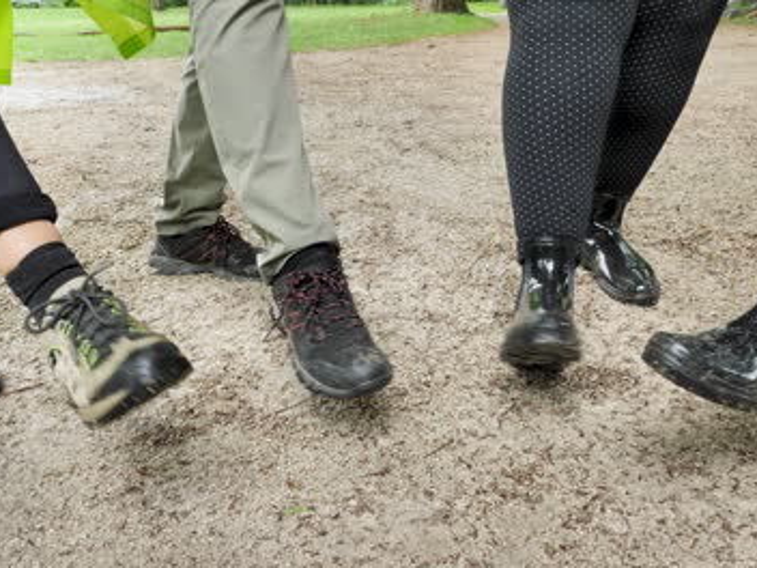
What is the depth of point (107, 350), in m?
0.945
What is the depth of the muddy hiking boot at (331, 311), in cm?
113.1
